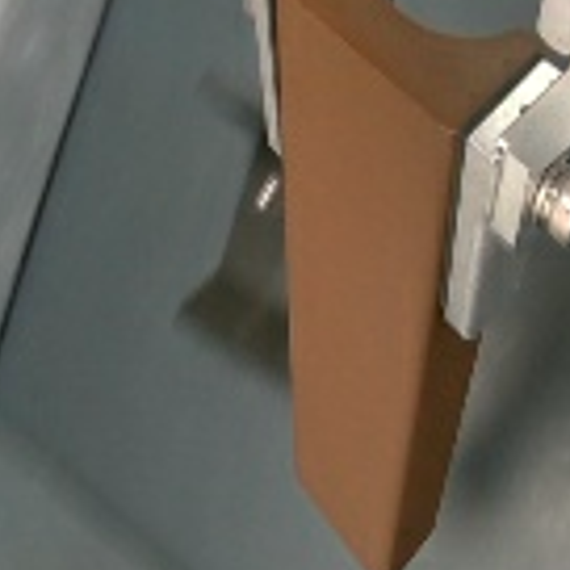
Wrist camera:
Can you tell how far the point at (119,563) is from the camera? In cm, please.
Maybe 42.8 cm.

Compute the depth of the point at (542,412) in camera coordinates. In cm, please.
33.5 cm from the camera.

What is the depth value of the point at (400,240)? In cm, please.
12.8 cm.

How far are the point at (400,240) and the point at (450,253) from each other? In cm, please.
Roughly 1.1 cm.

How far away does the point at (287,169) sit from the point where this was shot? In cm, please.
Its depth is about 15.3 cm.

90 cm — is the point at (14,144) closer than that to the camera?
yes

